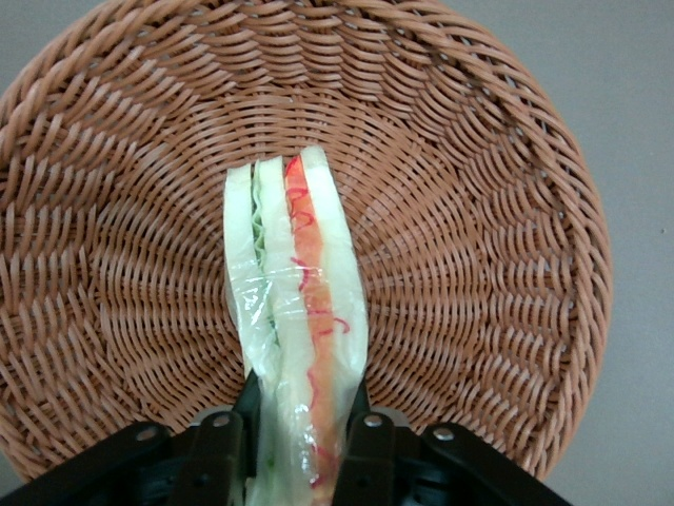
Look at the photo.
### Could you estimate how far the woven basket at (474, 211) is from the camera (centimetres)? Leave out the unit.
21.8

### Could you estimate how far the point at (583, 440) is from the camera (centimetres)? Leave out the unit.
25.6

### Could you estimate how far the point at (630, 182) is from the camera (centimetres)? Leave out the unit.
23.2

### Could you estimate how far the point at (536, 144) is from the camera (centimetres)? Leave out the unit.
16.7

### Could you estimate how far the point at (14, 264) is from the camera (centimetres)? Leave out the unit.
19.0

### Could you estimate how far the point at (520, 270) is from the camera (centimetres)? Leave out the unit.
20.5

